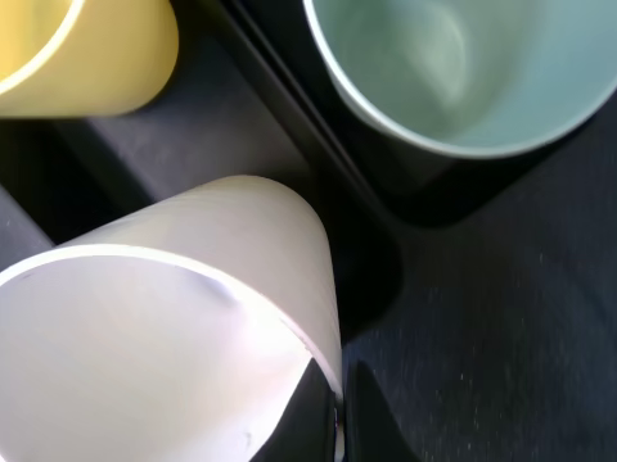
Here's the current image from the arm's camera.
Who's closer to the camera, the point at x=496, y=67 or the point at x=462, y=429?
A. the point at x=496, y=67
B. the point at x=462, y=429
A
Estimate depth: the point at x=458, y=312.
A. 17.4 cm
B. 37.4 cm
C. 173.1 cm
D. 80.5 cm
A
the point at x=237, y=148 vs the point at x=161, y=313, which is further away
A. the point at x=237, y=148
B. the point at x=161, y=313
A
ok so the point at x=463, y=130 and the point at x=217, y=416, which one is further away from the camera in this shot
A. the point at x=463, y=130
B. the point at x=217, y=416
A
need distance the point at x=458, y=312 to the point at x=237, y=148
A. 24.7 cm
B. 5.2 cm
C. 11.3 cm
C
